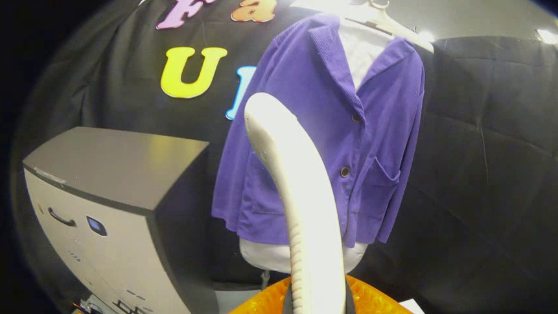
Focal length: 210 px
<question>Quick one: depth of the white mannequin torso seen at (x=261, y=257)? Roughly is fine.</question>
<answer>44 cm.</answer>
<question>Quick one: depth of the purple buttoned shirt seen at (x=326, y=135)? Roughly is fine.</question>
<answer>37 cm.</answer>
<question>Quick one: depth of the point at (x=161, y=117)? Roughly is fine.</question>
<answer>86 cm.</answer>
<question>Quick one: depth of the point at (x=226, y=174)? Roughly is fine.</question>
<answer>43 cm.</answer>
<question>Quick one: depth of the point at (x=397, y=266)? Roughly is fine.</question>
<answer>70 cm.</answer>
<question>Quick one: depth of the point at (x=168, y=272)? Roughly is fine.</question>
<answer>27 cm.</answer>
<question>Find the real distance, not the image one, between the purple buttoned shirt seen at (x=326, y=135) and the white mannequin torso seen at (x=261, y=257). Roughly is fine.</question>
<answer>34 cm.</answer>
